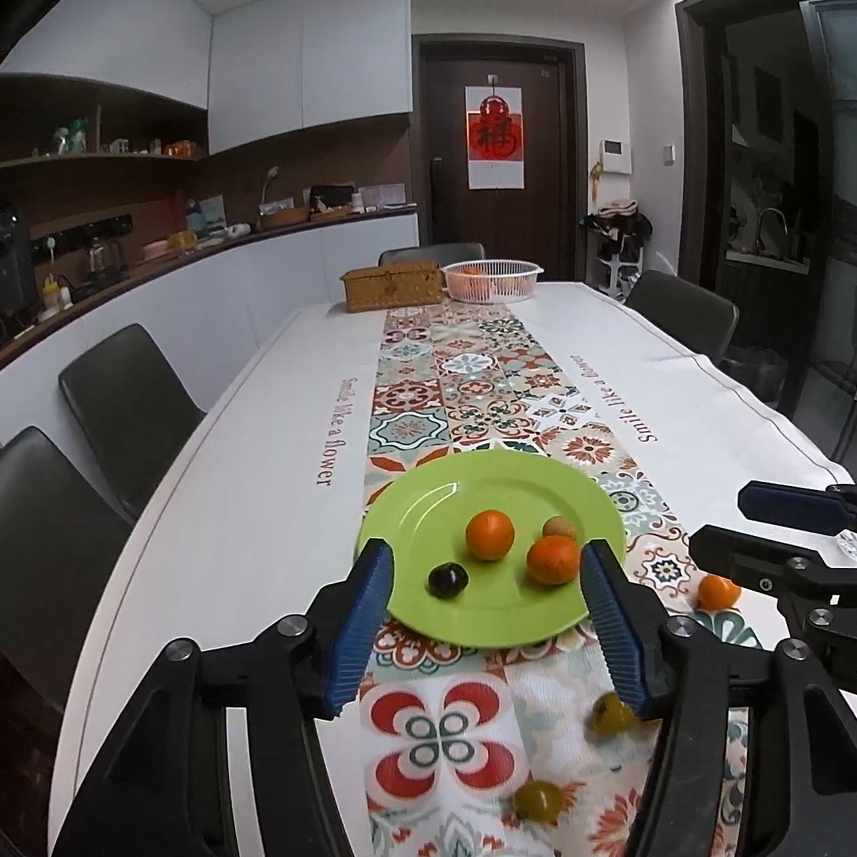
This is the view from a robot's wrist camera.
- To bring the tangerine located at x=719, y=593 into the middle of the view after focusing on the orange located at x=489, y=532, should I tell the operator to pan left or right?
= right
- If the tangerine located at x=719, y=593 and the orange located at x=489, y=532 swapped places, would the tangerine located at x=719, y=593 end up farther left in the picture?
= yes
